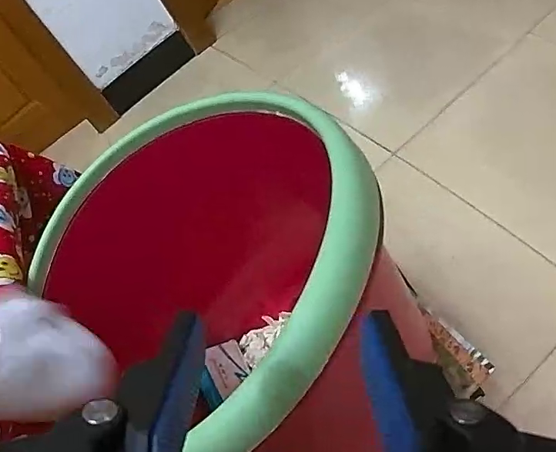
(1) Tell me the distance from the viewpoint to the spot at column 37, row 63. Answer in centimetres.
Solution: 150.1cm
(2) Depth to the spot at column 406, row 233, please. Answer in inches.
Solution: 32.3in
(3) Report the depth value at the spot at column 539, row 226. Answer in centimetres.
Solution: 70.3cm
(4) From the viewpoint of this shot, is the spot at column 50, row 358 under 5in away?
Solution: No
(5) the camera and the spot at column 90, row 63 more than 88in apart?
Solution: No
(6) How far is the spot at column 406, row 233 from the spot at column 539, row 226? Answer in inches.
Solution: 9.3in
